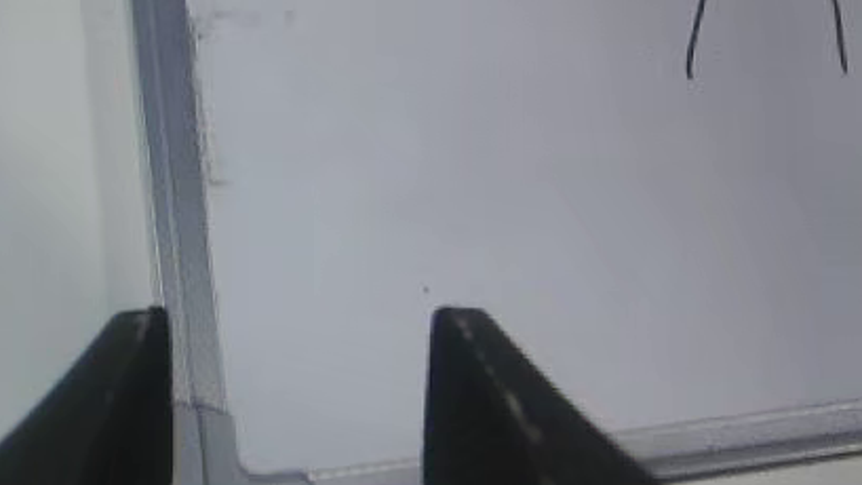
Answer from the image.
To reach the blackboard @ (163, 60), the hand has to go left.
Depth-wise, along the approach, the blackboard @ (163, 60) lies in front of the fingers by 21.2 cm.
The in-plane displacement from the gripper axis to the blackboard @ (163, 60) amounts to 4.2 cm left and 2.7 cm down.
